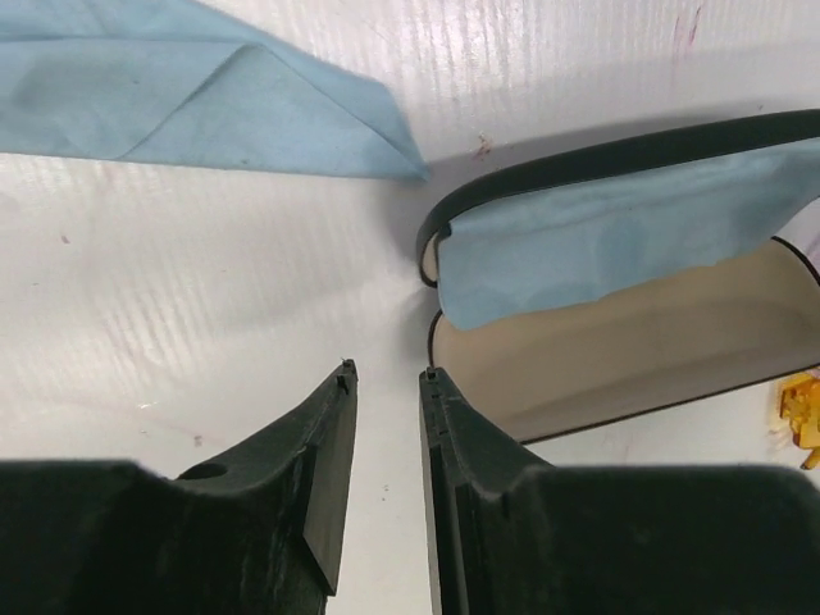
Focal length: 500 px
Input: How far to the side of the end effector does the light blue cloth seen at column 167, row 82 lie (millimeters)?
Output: left: 65 millimetres
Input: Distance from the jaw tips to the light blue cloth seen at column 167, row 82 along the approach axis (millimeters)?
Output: 62 millimetres
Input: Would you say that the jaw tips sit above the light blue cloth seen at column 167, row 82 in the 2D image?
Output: no
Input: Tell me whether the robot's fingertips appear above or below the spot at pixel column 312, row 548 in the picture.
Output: above
